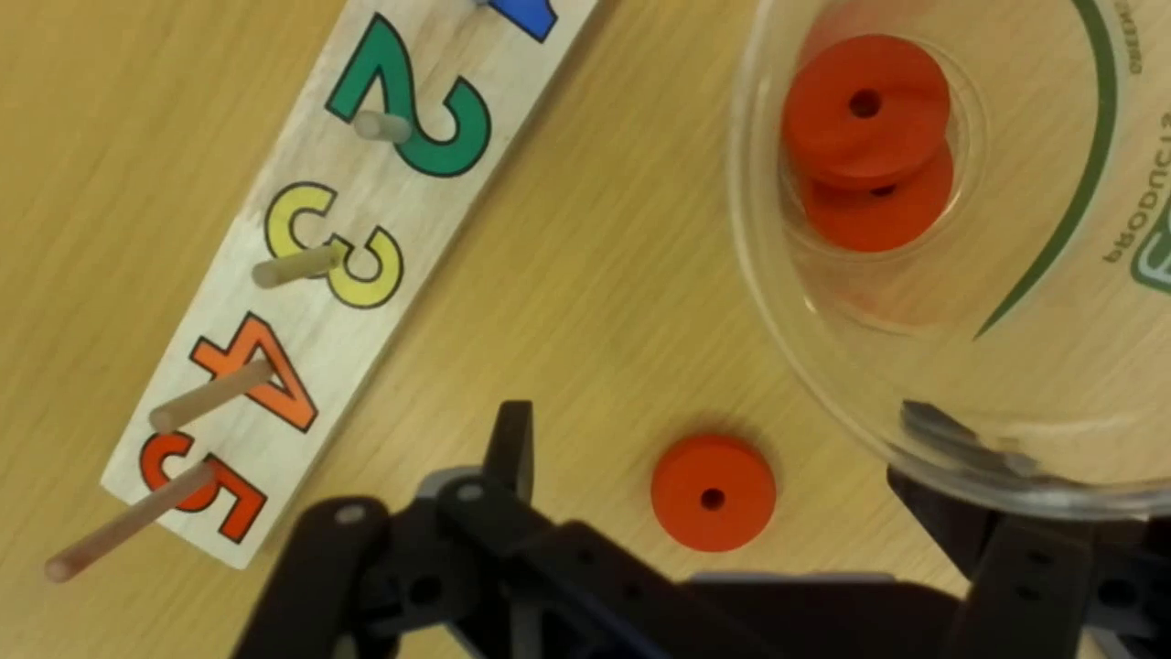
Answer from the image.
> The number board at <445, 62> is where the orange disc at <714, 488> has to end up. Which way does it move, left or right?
left
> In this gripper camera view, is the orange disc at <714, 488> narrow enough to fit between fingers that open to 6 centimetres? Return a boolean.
True
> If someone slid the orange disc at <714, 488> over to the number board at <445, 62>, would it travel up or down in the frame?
up
